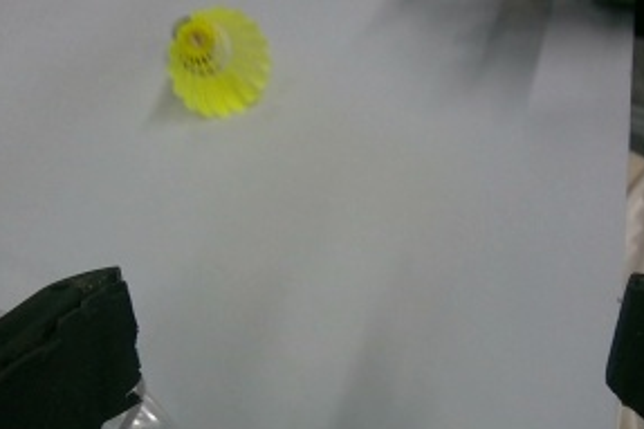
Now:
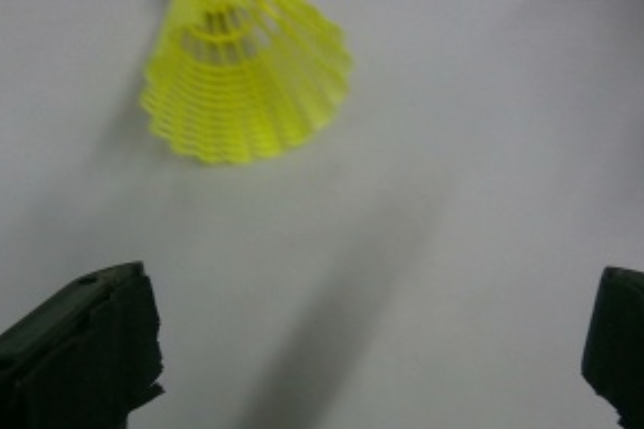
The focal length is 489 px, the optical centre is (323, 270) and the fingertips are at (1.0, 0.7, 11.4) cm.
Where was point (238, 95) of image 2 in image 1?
[217, 88]
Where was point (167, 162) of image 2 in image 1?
[186, 117]
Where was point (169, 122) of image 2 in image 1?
[183, 96]
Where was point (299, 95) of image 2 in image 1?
[248, 77]
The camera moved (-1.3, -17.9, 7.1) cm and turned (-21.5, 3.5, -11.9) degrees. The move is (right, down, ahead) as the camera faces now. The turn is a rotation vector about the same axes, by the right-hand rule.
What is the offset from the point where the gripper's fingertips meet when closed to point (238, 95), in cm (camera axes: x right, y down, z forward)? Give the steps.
Match in image 1: (217, 88)
Lens distortion: small
With the camera's turn undone = (217, 88) rotated by (21.5, -3.5, 11.9) degrees = (226, -203)
Shift in y = -203 - 95 = -298 px
Pixels from centre = -203 - 270 = -473 px
Depth = (focal length · move down - pixels from centre · move ahead) / shift = (489 · (-17.9) - (-473) · 7.1) / (-298) = (-8753.1 - (-3358.3)) / (-298) = -5394.8 / (-298) = 18.1 cm
Right of the camera = (x - centre x) · depth / focal length = (238 - 323) · 18.1 / 489 = -3.1 cm
Down from the camera = (y - centre y) · depth / focal length = (95 - 270) · 18.1 / 489 = -6.5 cm
From the fingertips = (right, down, depth) - fingertips = (-3.1, -6.5, 18.1) - (1.0, 0.7, 11.4) = (-4.1, -7.2, 6.7) cm
Between the fingers? no
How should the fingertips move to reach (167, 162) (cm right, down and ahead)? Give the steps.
Match in image 1: (186, 117)
Lens distortion: small
With the camera's turn undone = (186, 117) rotated by (21.5, -3.5, 11.9) degrees = (182, -168)
Shift in y = -168 - 162 = -330 px
Pixels from centre = -168 - 270 = -438 px
Depth = (focal length · move down - pixels from centre · move ahead) / shift = (489 · (-17.9) - (-438) · 7.1) / (-330) = (-8753.1 - (-3109.8)) / (-330) = -5643.3 / (-330) = 17.1 cm
Right of the camera = (x - centre x) · depth / focal length = (167 - 323) · 17.1 / 489 = -5.5 cm
Down from the camera = (y - centre y) · depth / focal length = (162 - 270) · 17.1 / 489 = -3.8 cm
From the fingertips = (right, down, depth) - fingertips = (-5.5, -3.8, 17.1) - (1.0, 0.7, 11.4) = (-6.5, -4.5, 5.7) cm
Between the fingers? no
